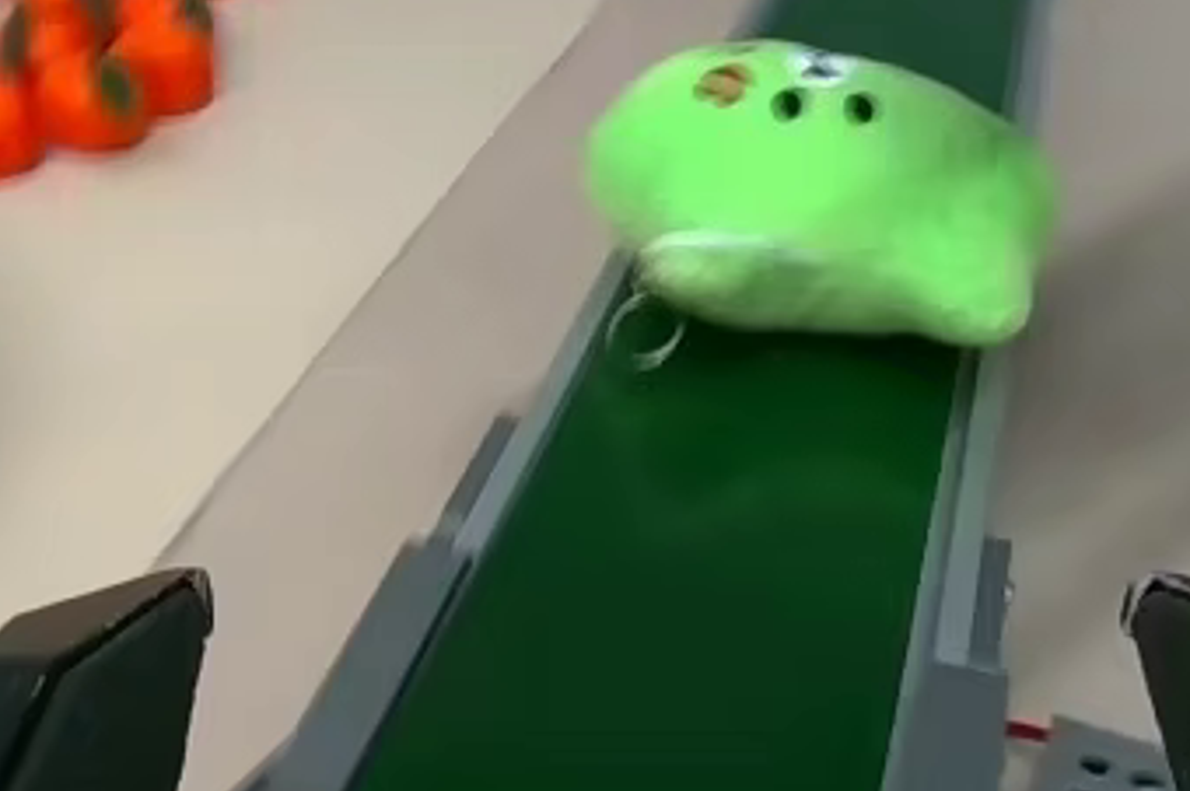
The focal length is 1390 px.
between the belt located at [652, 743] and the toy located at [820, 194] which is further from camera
The toy is further.
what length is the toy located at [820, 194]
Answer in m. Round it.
About 0.10 metres.
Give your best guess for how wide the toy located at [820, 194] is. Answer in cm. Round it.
Around 6 centimetres, I'd say.
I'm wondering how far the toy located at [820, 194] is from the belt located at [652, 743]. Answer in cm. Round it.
~12 centimetres
